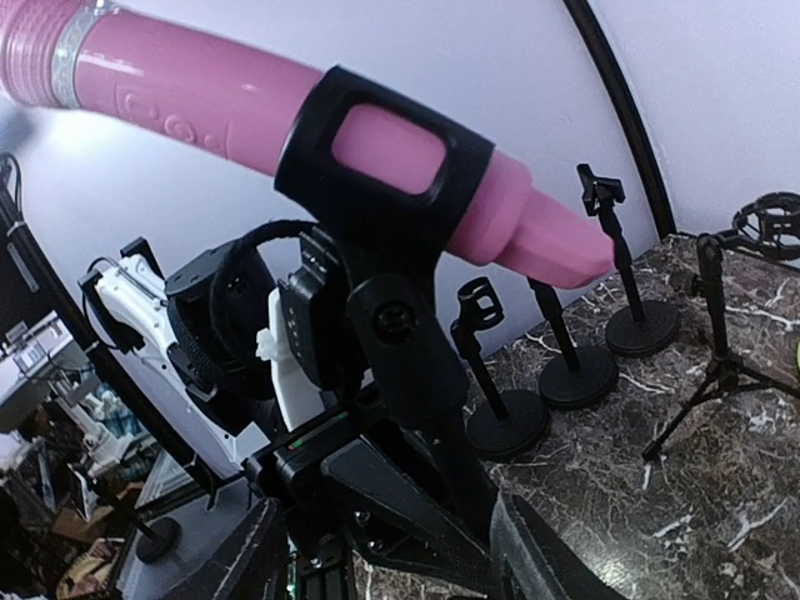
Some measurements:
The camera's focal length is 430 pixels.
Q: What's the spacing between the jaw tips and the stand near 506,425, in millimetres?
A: Distance is 445 millimetres.
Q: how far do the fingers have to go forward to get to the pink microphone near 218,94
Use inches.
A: Still 1.6 inches.
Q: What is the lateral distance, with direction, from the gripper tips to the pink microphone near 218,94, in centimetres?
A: Roughly 4.2 centimetres left for the pink microphone near 218,94.
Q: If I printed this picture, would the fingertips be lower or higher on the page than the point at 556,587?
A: In the picture, the fingertips appear higher than the point at 556,587.
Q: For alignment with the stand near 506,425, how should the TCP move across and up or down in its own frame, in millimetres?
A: To line the gripper up with the stand near 506,425 in its own frame, it should move 144 millimetres right and 267 millimetres down.
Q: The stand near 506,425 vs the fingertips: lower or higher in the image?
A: The stand near 506,425 is higher in the image.
